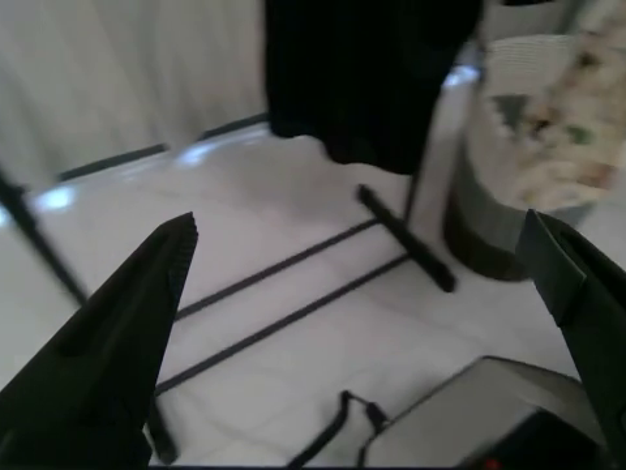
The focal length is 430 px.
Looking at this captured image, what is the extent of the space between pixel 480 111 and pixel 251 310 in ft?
2.132

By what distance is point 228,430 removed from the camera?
2.709 ft

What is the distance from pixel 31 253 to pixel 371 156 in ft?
3.008

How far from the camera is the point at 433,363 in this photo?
2.997 ft

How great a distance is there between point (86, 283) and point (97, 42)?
25.08 inches

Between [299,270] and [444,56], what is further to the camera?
[299,270]

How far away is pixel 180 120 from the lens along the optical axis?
4.314ft

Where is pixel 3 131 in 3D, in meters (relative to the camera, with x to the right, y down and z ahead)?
(-0.797, -0.267, 1.107)

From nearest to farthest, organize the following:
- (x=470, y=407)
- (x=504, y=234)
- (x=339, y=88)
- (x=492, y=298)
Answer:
(x=470, y=407) → (x=339, y=88) → (x=504, y=234) → (x=492, y=298)

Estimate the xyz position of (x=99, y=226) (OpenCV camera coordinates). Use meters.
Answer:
(-0.583, -0.023, 1.177)

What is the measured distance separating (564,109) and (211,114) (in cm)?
108.2

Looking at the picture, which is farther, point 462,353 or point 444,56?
point 462,353

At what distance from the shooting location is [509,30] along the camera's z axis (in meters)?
1.715

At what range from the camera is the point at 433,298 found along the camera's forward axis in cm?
101.9

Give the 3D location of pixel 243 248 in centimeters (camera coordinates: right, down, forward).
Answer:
(-18.1, 3.6, 112.3)

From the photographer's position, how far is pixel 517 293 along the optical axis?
1021mm

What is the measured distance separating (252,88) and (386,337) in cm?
91.9

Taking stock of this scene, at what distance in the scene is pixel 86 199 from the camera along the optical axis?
1245mm

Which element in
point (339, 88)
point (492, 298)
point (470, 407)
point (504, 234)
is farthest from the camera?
point (492, 298)

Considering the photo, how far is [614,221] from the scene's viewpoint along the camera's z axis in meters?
1.181

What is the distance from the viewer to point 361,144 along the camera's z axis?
0.808 m

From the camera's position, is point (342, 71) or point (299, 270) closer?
point (342, 71)

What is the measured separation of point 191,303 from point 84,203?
501 millimetres
